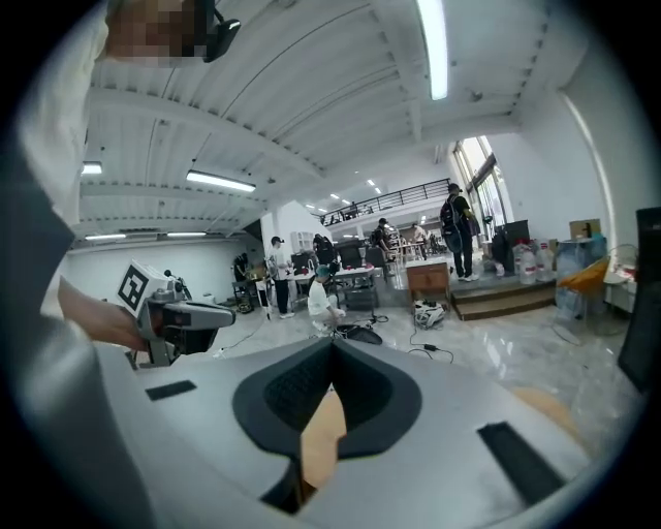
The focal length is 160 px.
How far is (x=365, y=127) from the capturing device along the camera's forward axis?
208.9cm

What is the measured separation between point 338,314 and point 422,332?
3.996 feet

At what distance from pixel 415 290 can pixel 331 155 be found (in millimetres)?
2963

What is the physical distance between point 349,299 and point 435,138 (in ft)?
11.866

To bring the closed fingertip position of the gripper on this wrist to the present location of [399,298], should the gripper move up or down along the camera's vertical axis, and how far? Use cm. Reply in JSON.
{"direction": "down", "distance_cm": 71.6}

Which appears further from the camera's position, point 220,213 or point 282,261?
point 220,213

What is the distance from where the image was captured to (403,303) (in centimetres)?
276.5

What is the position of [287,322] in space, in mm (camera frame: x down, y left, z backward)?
(1327, 898, -2996)

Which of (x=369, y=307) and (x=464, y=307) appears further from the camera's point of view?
(x=369, y=307)

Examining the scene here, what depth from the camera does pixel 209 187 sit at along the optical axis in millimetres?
2735

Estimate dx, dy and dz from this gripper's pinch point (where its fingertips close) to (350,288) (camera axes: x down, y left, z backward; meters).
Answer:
(0.589, -0.403, -3.097)

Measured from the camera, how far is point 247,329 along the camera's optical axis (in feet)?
9.364

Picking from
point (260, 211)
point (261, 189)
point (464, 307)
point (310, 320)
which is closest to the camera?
point (464, 307)

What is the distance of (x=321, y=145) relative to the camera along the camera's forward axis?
2.412 meters

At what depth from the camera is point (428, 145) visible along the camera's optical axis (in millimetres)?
2210

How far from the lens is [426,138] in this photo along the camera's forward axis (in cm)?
216.4

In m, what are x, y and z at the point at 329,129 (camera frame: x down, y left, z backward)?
(-2.021, 0.026, -2.059)

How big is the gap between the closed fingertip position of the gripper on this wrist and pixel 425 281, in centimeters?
258.8

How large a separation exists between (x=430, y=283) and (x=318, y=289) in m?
1.731

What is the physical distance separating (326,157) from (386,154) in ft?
3.880

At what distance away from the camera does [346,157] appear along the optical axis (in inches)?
116.22

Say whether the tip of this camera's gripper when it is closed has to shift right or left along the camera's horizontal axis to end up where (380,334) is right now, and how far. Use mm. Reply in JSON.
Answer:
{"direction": "right", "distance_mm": 678}

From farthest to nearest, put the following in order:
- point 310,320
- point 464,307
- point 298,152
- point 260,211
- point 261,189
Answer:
point 260,211
point 261,189
point 310,320
point 298,152
point 464,307

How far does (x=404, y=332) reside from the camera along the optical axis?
1858 mm

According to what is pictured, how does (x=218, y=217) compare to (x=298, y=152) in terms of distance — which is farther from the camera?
(x=218, y=217)

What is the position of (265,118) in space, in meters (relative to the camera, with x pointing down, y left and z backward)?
(-1.841, 0.865, -1.560)

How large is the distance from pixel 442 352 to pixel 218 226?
6.383 m
